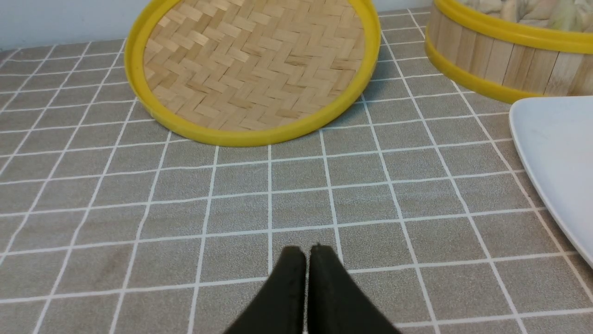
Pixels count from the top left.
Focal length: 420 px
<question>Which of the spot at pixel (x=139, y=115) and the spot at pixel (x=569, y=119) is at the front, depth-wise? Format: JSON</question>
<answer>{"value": "spot at pixel (x=569, y=119)"}</answer>
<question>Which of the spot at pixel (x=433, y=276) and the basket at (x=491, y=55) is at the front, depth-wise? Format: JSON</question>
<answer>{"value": "spot at pixel (x=433, y=276)"}</answer>
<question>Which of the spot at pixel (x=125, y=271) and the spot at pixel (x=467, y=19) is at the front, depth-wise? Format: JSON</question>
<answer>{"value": "spot at pixel (x=125, y=271)"}</answer>
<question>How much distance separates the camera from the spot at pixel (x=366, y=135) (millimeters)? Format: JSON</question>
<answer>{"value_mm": 375}</answer>
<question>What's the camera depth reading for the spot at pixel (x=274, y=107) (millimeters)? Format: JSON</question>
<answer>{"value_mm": 402}</answer>
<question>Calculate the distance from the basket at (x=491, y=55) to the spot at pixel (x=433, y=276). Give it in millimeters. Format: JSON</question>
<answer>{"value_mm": 228}</answer>
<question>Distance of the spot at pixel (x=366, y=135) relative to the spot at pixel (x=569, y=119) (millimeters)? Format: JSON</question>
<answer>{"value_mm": 169}</answer>
